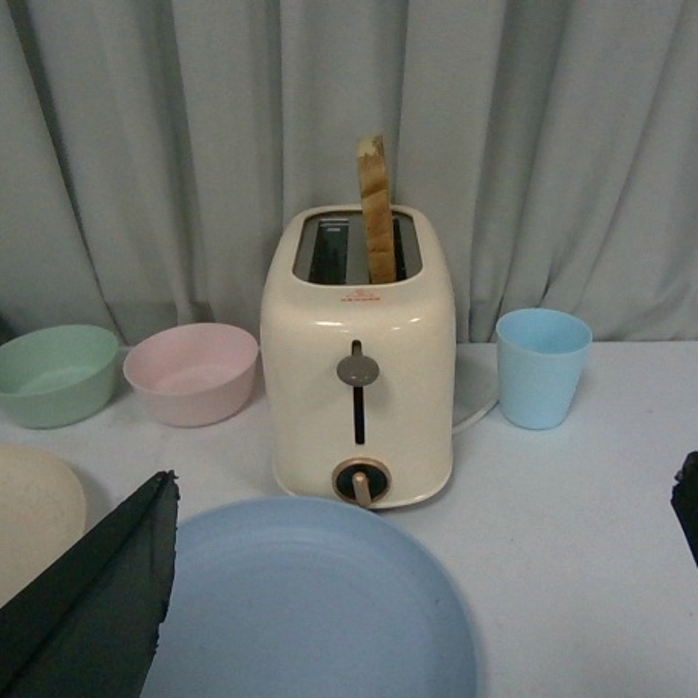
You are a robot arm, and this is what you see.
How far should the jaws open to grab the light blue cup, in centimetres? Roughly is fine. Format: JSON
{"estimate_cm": 6}

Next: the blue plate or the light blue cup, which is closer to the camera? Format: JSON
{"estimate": "blue plate"}

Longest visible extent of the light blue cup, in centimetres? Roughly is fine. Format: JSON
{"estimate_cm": 10}

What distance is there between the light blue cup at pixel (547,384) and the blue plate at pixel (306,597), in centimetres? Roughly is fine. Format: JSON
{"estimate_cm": 24}

